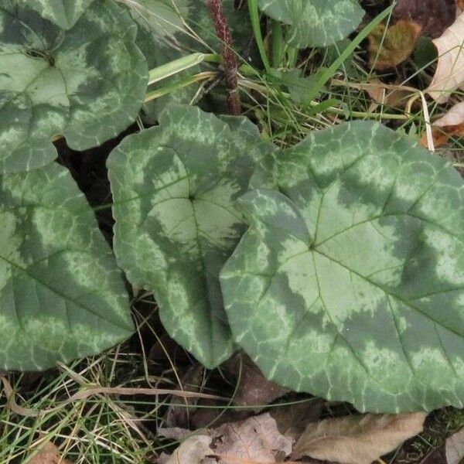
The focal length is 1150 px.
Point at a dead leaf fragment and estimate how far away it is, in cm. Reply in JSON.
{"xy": [253, 440], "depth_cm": 31.5}
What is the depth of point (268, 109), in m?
0.343
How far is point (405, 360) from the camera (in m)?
0.301
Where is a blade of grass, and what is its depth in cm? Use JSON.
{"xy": [347, 52], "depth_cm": 32.5}
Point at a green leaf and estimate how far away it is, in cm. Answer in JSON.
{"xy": [184, 217], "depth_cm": 31.0}
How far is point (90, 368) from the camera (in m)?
0.326
